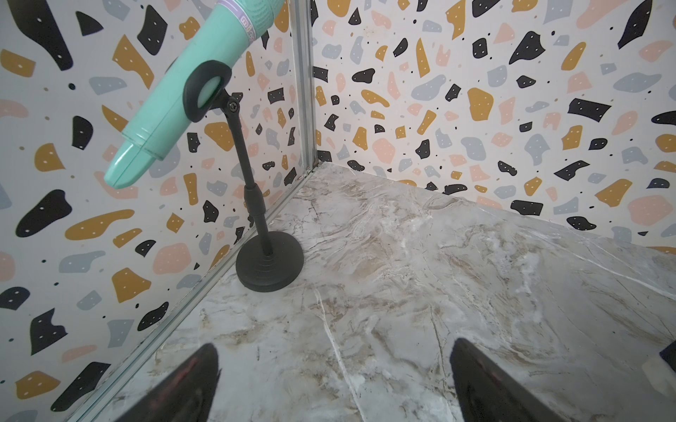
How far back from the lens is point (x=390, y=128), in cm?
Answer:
Point (x=390, y=128) sits about 53.1cm away.
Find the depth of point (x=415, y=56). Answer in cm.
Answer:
43.2cm, roughly.
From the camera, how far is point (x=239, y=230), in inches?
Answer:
Maybe 20.0in.
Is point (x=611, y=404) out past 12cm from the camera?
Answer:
yes
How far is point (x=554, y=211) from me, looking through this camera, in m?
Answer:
I'd say 0.493m.
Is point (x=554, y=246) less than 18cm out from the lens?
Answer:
no
